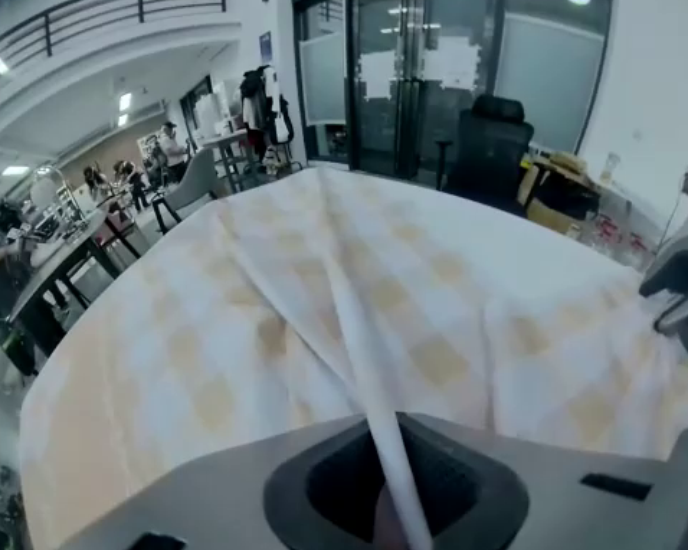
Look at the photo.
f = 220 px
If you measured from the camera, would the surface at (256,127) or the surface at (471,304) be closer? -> The surface at (471,304)
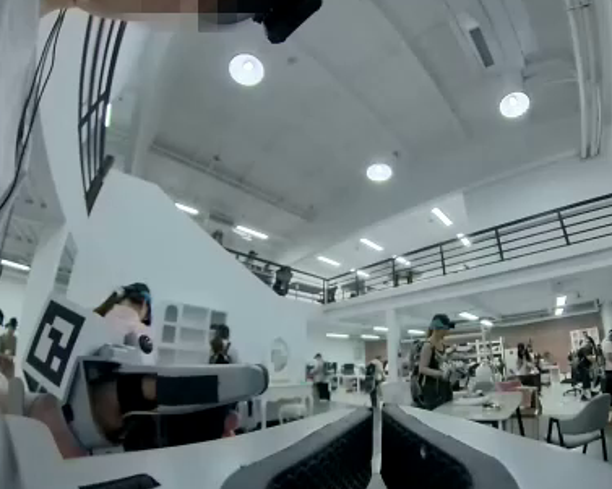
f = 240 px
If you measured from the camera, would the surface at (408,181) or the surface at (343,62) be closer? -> The surface at (343,62)
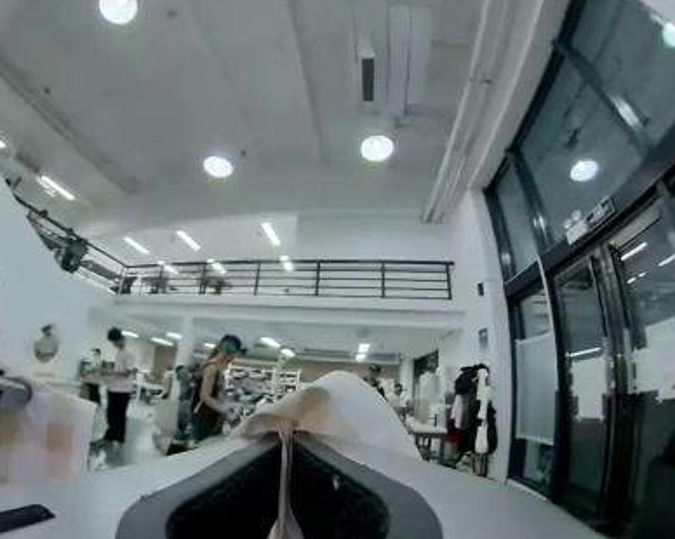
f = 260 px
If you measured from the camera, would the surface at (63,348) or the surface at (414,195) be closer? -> The surface at (63,348)
